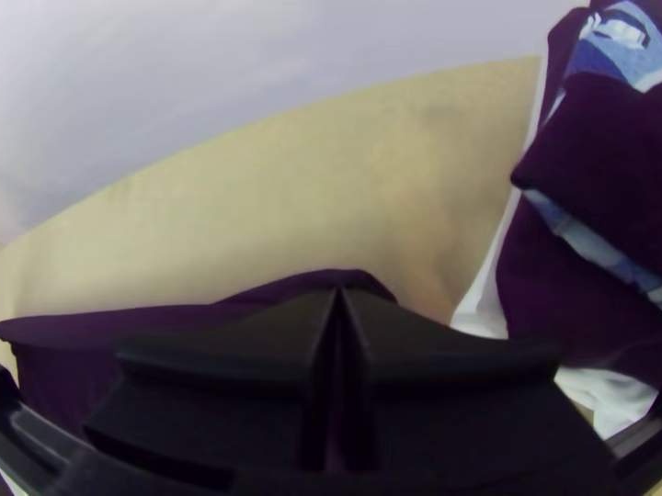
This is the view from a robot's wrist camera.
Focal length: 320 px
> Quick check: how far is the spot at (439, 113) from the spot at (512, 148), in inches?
about 2.2 in
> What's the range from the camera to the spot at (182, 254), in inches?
about 8.9 in
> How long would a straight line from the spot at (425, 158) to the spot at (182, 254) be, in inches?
about 7.5 in
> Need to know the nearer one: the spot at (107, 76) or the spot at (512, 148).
the spot at (512, 148)
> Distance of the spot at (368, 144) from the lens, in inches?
about 8.0 in
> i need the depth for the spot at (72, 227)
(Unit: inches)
about 11.1 in
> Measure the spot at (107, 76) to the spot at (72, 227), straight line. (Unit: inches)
about 7.1 in
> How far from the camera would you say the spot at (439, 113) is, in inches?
about 7.7 in
